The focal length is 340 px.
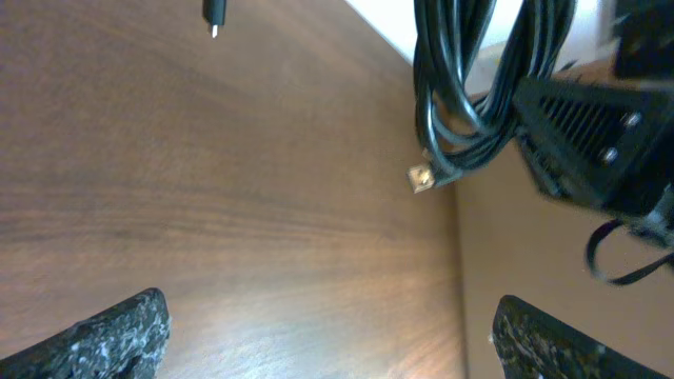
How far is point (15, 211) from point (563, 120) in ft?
1.117

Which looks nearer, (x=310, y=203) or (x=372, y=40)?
(x=310, y=203)

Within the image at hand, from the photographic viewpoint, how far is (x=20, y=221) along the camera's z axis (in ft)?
0.730

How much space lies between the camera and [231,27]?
38.4 centimetres

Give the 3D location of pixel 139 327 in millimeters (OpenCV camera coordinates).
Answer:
(-47, 33, 80)

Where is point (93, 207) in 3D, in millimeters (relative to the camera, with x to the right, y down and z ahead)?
(-185, 13, 256)

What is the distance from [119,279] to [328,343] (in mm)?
285

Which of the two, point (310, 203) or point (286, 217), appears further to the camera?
point (310, 203)

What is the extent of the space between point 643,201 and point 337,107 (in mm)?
422

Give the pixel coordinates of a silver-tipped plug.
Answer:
(422,180)

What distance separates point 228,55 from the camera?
1.232ft

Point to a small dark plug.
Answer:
(214, 16)

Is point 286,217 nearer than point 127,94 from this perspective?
No

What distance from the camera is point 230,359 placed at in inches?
13.26

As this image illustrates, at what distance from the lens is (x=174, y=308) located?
0.298m

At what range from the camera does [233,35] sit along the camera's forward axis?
1.260 ft

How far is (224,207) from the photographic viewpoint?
0.351 m

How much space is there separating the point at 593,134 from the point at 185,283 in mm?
325

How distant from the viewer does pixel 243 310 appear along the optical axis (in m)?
0.355
